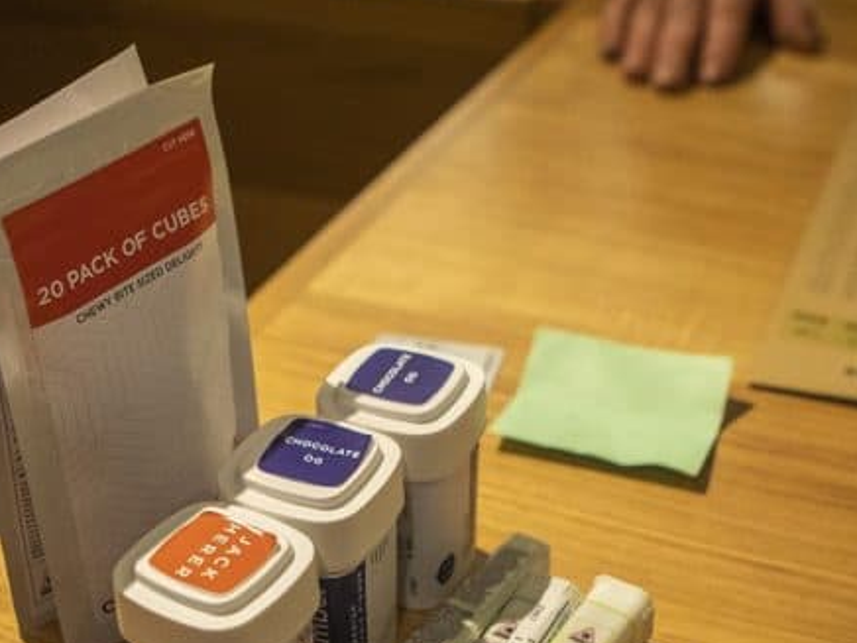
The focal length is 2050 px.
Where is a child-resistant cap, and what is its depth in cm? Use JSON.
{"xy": [215, 588], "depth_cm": 59.6}
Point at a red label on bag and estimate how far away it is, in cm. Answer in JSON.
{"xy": [113, 225], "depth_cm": 63.5}
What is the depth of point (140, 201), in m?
0.641
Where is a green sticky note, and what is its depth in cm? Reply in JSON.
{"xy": [620, 402], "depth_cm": 81.6}
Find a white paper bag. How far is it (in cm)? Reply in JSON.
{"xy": [113, 329], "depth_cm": 64.5}
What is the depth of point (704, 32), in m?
1.119
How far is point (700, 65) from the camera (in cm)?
110.6
